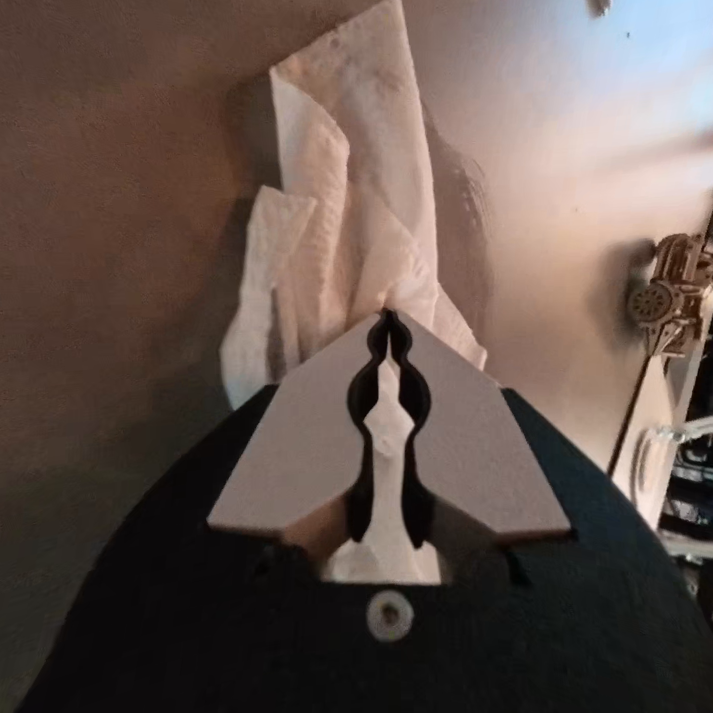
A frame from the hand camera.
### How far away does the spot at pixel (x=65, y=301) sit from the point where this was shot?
That's 9.8 centimeters.

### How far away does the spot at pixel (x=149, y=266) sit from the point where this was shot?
That's 10.8 centimeters.

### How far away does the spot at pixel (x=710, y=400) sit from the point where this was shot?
That's 172.1 centimeters.

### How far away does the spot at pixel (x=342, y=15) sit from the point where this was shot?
That's 13.5 centimeters.

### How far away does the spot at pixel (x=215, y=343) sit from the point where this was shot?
That's 12.0 centimeters.

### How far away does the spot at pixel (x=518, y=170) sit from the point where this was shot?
That's 21.2 centimeters.

